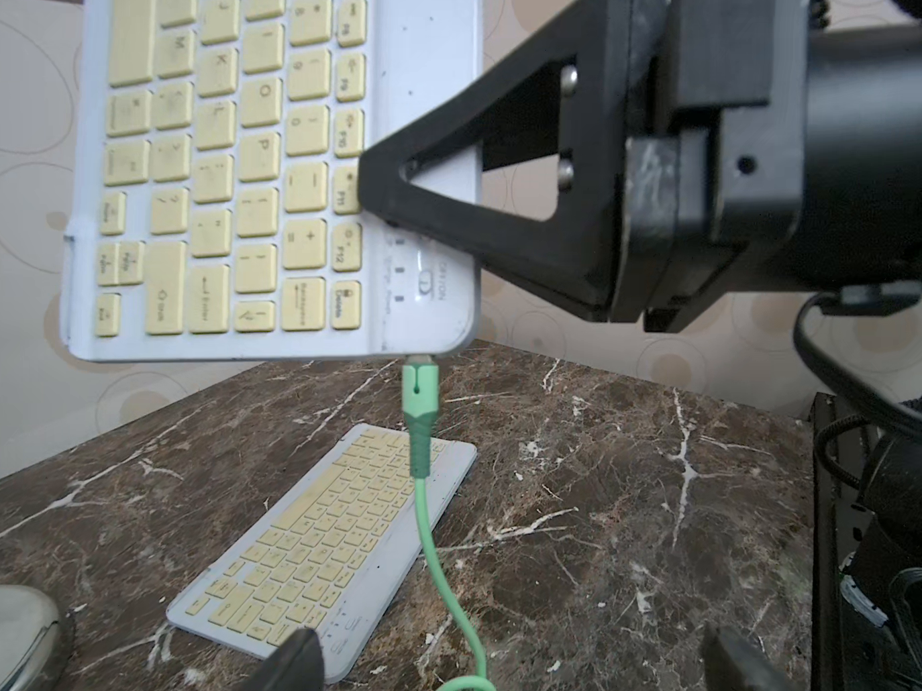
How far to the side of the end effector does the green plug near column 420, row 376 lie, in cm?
Left 2.6 centimeters.

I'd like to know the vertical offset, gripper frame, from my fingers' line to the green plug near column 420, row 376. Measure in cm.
Up 3.4 centimeters.

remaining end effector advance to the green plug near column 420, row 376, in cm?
5.6 centimeters.

